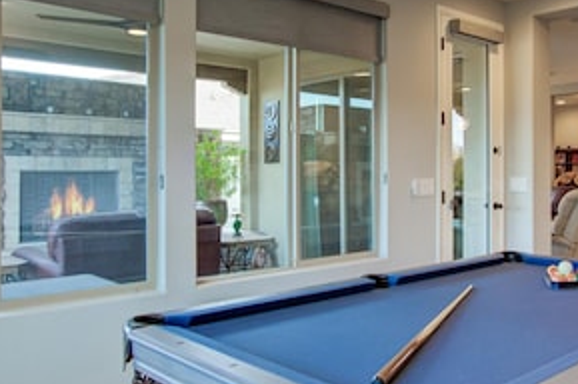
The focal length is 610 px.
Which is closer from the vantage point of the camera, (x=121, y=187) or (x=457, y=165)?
(x=121, y=187)

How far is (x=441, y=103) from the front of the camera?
14.5ft

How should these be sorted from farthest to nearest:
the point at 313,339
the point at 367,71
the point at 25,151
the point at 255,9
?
the point at 367,71, the point at 255,9, the point at 25,151, the point at 313,339

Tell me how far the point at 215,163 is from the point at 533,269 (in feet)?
5.90

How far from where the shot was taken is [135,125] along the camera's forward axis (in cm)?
309

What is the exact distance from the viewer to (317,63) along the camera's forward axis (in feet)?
12.8

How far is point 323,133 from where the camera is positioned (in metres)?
3.98

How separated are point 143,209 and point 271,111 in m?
1.09

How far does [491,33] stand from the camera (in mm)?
4767

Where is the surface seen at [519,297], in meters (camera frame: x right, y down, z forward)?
(0.87, 0.39, 2.22)

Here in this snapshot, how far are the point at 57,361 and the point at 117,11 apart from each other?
1.61 metres

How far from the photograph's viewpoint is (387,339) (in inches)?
67.1

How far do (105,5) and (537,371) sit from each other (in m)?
2.45

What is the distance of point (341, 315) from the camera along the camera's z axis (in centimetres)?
199

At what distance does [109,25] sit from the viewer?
3024mm

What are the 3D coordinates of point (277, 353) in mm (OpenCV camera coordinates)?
(-24, 413, 1586)

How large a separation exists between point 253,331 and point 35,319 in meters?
1.34

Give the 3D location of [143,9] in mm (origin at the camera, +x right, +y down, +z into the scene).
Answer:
(-698, -894, 3005)

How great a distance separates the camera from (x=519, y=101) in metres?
4.87

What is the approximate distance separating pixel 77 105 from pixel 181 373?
1.82 meters

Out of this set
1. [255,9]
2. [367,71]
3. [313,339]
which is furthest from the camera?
[367,71]

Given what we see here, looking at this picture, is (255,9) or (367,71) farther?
(367,71)

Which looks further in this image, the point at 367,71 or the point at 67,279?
the point at 367,71
